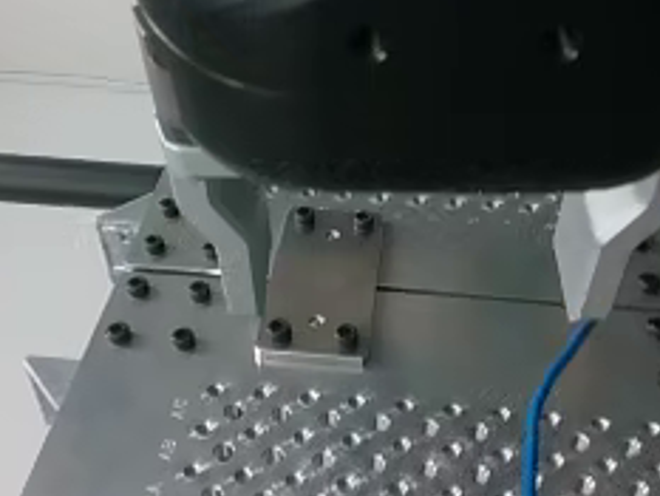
The small metal plate at pixel x=318, y=290 to the point at x=264, y=406, how far? Answer: 67 millimeters
Where along the depth axis is the small metal plate at pixel x=318, y=290, counting from the camera? Answer: 402 millimeters
Depth of the point at x=109, y=174 from the viewer? Answer: 525 millimeters
For this image, determine the depth of the point at x=346, y=480. Answer: 331 millimeters
Please compare the point at x=9, y=403 and the point at x=627, y=276 and say which is nearer to the camera. Answer: The point at x=627, y=276
From where this photo was taken, how far away is the point at x=264, y=406? Answer: 358 millimeters
What's the camera's distance to the point at x=94, y=111? Answer: 1720 millimeters
